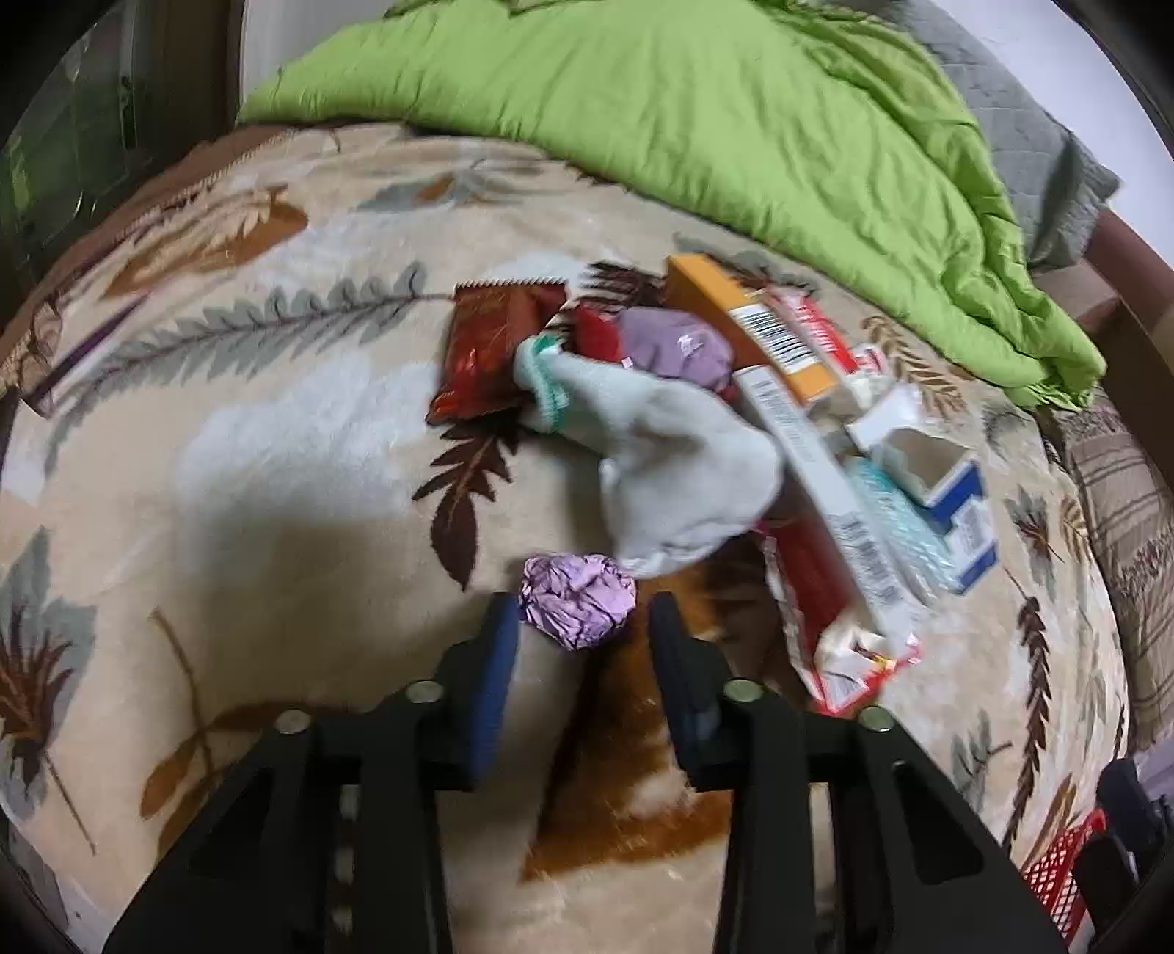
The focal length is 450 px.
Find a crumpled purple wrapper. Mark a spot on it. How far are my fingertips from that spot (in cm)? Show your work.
Where the fingertips would meet: at (583, 606), depth ≈ 13.1 cm
Crumpled purple wrapper: at (577, 599), depth ≈ 12.2 cm
Forward = object depth − fingertip depth = 12.2 − 13.1 = -0.9 cm
Right of the fingertips ≈ -0.2 cm
Down from the fingertips ≈ -0.4 cm
Distance = √(forward² + right² + down²) = √((-0.9)² + (-0.2)² + (-0.4)²) = 1.0 cm
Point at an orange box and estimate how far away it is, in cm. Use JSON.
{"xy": [748, 330], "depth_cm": 18.9}
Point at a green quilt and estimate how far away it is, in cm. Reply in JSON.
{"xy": [698, 124], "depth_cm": 32.7}
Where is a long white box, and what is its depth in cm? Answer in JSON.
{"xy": [821, 478], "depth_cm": 14.3}
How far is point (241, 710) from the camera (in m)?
0.083
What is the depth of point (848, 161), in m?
0.374
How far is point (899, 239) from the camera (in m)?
0.418
